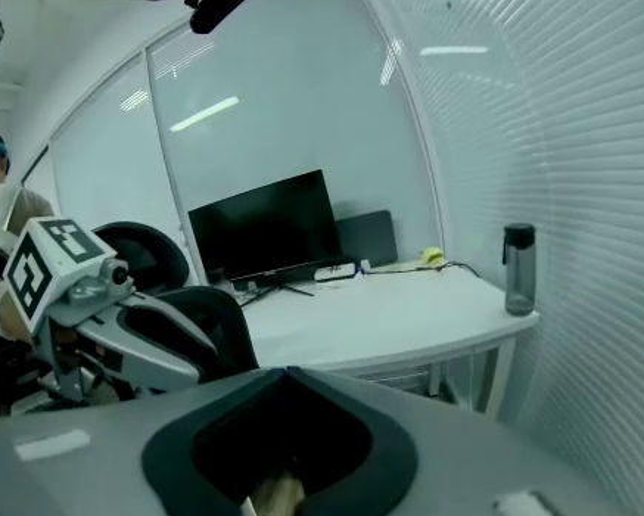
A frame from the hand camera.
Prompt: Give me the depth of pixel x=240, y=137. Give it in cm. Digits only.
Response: 95.2

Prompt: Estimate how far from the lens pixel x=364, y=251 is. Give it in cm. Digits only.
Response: 98.1

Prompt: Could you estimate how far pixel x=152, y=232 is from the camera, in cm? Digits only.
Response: 32.2

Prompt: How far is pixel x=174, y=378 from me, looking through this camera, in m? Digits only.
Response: 0.129

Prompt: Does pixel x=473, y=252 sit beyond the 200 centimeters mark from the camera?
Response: Nope

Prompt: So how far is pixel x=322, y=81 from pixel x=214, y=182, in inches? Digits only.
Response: 27.9

